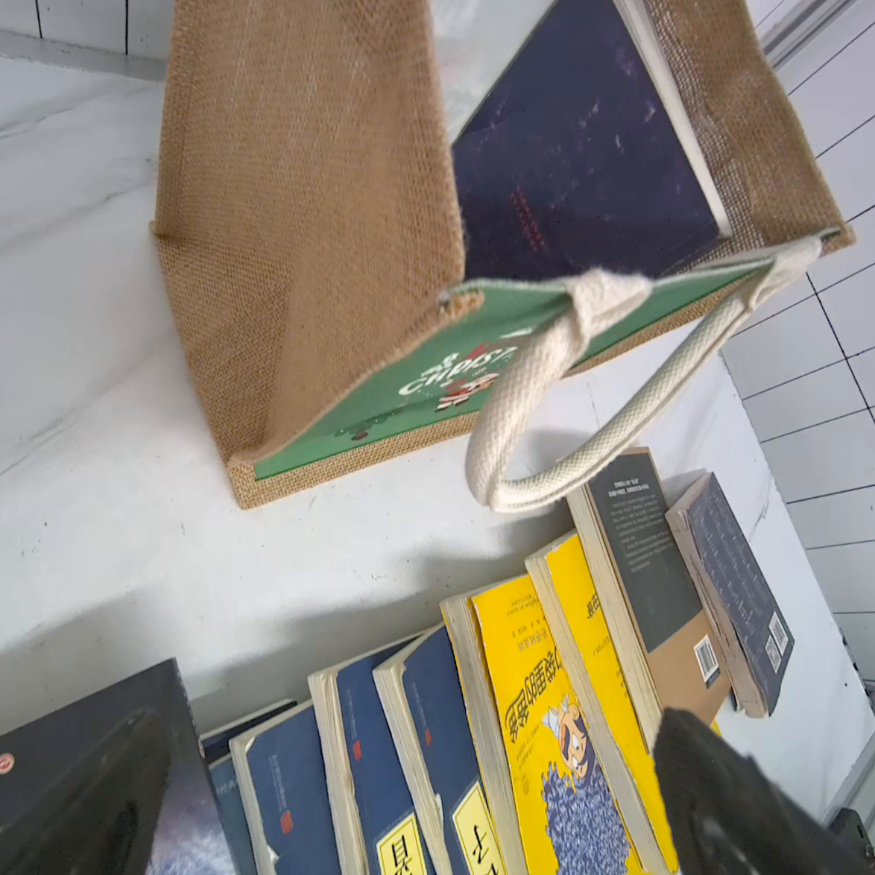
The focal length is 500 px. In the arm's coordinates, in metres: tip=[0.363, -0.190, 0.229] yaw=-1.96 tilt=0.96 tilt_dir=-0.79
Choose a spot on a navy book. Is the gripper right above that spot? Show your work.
Navy book: pixel (279, 750)
Going straight down, the gripper lands at: (207, 690)
Error right in the picture ≈ 0.029 m
Error up in the picture ≈ -0.023 m
Picture right, in the arm's axes = (cos(yaw), sin(yaw)) = (cos(-1.96), sin(-1.96)) = (-0.379, -0.925)
Picture up, in the arm's axes = (-sin(yaw), cos(yaw)) = (0.925, -0.379)
Move = error right · picture right + error up · picture up = 0.029 · (-0.379, -0.925) + (-0.023) · (0.925, -0.379) = (-0.032, -0.018) m
Target = tip + move = (0.363, -0.190) + (-0.032, -0.018) = (0.331, -0.208) m
Distance to move = √((-0.032)² + (-0.018)²) = 0.037 m
Lined up (within 0.02 m)? 0.037 ≥ 0.02, so no
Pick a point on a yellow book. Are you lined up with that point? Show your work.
Yellow book: pixel (581, 858)
Going straight down, the gripper lands at: (207, 690)
Error right in the picture ≈ 0.221 m
Error up in the picture ≈ -0.091 m
Picture right, in the arm's axes = (cos(yaw), sin(yaw)) = (cos(-1.96), sin(-1.96)) = (-0.379, -0.925)
Picture up, in the arm's axes = (-sin(yaw), cos(yaw)) = (0.925, -0.379)
Move = error right · picture right + error up · picture up = 0.221 · (-0.379, -0.925) + (-0.091) · (0.925, -0.379) = (-0.168, -0.170) m
Target = tip + move = (0.363, -0.190) + (-0.168, -0.170) = (0.195, -0.360) m
Distance to move = √((-0.168)² + (-0.170)²) = 0.239 m
Lined up (within 0.02 m)? 0.239 ≥ 0.02, so no
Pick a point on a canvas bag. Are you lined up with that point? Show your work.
Canvas bag: pixel (308, 212)
Going straight down, the gripper lands at: (207, 690)
Error right in the picture ≈ -0.014 m (measured parallel to the ground, though from here the point appears right of the landing spot)
Error up in the picture ≈ 0.149 m
Picture right, in the arm's axes = (cos(yaw), sin(yaw)) = (cos(-1.96), sin(-1.96)) = (-0.379, -0.925)
Picture up, in the arm's axes = (-sin(yaw), cos(yaw)) = (0.925, -0.379)
Move = error right · picture right + error up · picture up = -0.014 · (-0.379, -0.925) + 0.149 · (0.925, -0.379) = (0.143, -0.044) m
Target = tip + move = (0.363, -0.190) + (0.143, -0.044) = (0.506, -0.234) m
Distance to move = √(0.143² + (-0.044)²) = 0.150 m
Lined up (within 0.02 m)? 0.150 ≥ 0.02, so no
